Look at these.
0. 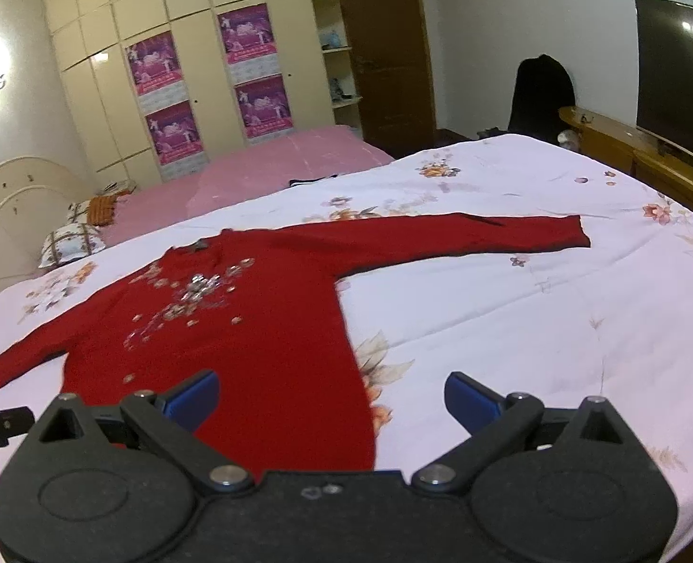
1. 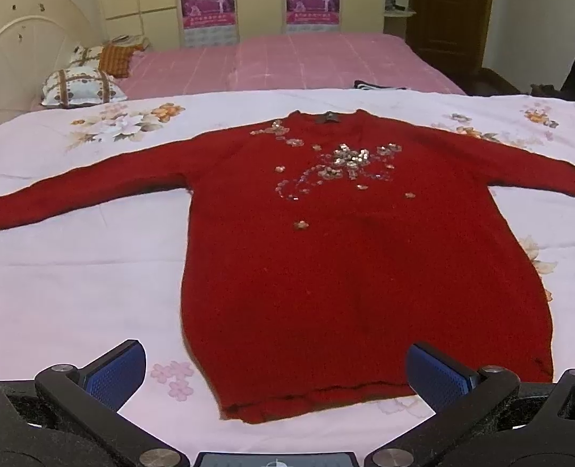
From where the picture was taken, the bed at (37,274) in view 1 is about 0.46 m away.
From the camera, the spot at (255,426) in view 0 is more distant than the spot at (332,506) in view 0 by 0.24 m.
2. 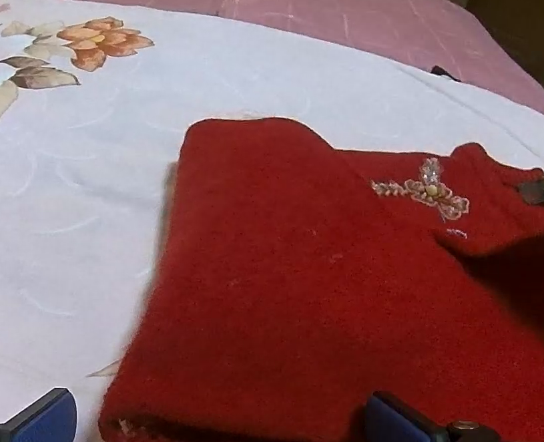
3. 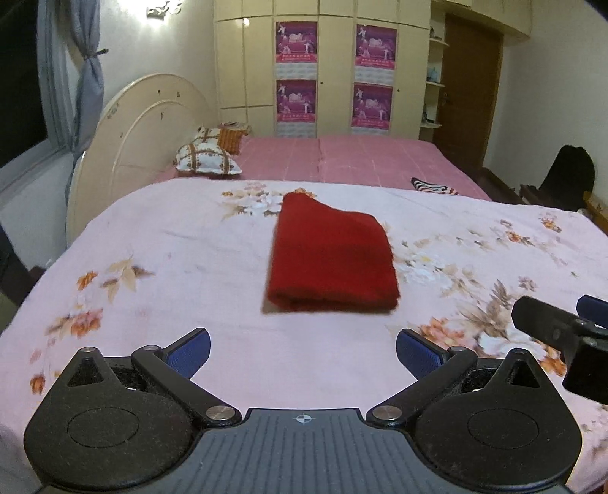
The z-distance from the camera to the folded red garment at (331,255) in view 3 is 0.47 m.
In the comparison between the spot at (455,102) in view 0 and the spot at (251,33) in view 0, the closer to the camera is the spot at (251,33) in view 0.
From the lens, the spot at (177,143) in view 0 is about 2.37 m away.
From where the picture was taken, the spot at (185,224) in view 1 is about 0.54 m away.
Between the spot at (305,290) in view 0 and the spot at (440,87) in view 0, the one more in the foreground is the spot at (305,290) in view 0.
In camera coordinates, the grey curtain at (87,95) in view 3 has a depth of 0.74 m.
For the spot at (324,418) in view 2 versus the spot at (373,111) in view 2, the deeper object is the spot at (373,111) in view 2.
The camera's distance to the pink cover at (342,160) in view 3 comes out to 1.55 m.
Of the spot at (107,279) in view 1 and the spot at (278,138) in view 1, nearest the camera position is the spot at (107,279) in view 1.
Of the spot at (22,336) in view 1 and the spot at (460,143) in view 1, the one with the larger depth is the spot at (460,143) in view 1.
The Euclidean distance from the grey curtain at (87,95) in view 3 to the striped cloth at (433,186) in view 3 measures 1.68 m.
